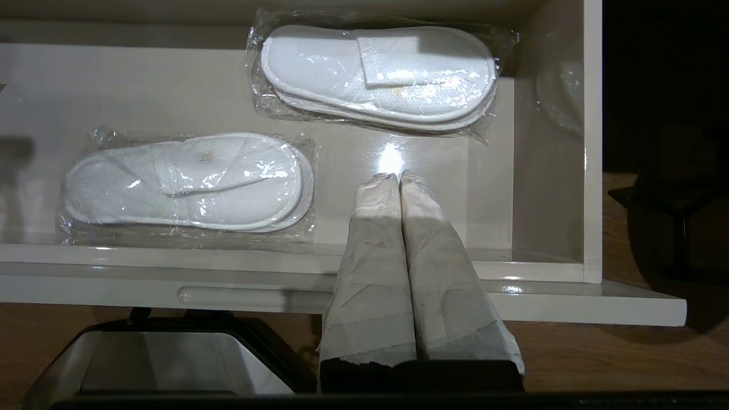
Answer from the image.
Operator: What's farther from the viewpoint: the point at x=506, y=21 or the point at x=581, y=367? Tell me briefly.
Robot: The point at x=581, y=367 is further away.
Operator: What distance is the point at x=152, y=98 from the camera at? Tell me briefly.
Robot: Looks like 0.434 meters.
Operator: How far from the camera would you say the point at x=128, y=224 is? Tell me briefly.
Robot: About 0.422 meters from the camera.
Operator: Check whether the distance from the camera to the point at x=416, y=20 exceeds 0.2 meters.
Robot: Yes
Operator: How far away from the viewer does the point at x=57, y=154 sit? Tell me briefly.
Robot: 0.433 meters, roughly.
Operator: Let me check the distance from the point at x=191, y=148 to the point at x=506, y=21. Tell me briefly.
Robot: I get 0.389 meters.
